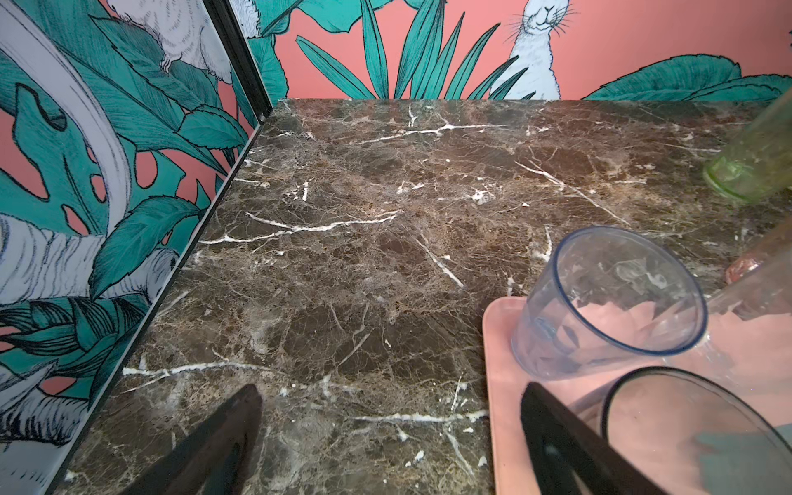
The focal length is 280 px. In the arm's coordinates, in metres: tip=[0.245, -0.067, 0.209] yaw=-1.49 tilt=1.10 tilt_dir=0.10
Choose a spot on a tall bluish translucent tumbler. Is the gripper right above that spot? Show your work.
Tall bluish translucent tumbler: at (642, 293)
Going straight down, the gripper lands at: (393, 438)
Error right in the picture ≈ 0.181 m
Error up in the picture ≈ 0.073 m
Picture right, in the arm's axes = (cos(yaw), sin(yaw)) = (cos(-1.49), sin(-1.49)) = (0.081, -0.997)
Picture up, in the arm's axes = (-sin(yaw), cos(yaw)) = (0.997, 0.081)
Move = error right × picture right + error up × picture up = 0.181 × (0.081, -0.997) + 0.073 × (0.997, 0.081) = (0.087, -0.175) m
New position = tip + move = (0.245, -0.067) + (0.087, -0.175) = (0.332, -0.242) m
Length of the move = √(0.087² + (-0.175)²) = 0.195 m
Lined up (within 0.02 m)? 0.195 ≥ 0.02, so no
